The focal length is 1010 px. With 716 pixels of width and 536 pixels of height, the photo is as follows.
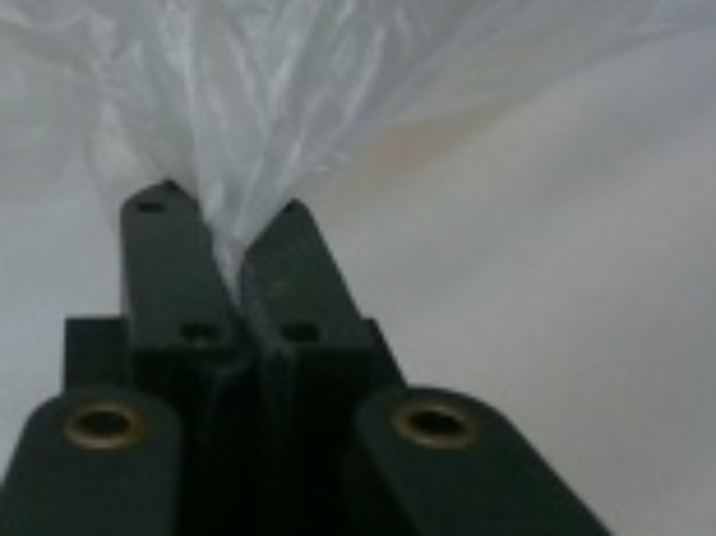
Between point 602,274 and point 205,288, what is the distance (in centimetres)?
25.2

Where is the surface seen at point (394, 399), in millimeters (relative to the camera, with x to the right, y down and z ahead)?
(2, 10, 79)

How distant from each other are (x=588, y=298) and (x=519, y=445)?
0.253 metres

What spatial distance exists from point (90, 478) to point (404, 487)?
21mm

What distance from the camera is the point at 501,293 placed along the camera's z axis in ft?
1.053

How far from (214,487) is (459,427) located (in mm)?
21

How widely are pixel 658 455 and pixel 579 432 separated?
19 millimetres

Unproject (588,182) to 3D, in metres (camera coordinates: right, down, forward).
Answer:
(0.074, -0.029, 0.359)

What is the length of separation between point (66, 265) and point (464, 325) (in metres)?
0.122

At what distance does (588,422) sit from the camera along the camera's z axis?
11.50 inches

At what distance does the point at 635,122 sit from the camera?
383 mm

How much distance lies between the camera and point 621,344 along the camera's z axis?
0.312 meters

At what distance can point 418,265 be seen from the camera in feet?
1.068

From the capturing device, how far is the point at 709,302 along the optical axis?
0.327m

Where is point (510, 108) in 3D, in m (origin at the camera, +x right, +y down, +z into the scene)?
(0.053, -0.058, 0.383)

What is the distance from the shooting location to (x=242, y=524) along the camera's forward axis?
0.282 feet

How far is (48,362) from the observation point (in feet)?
0.931

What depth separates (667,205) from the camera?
0.355 m
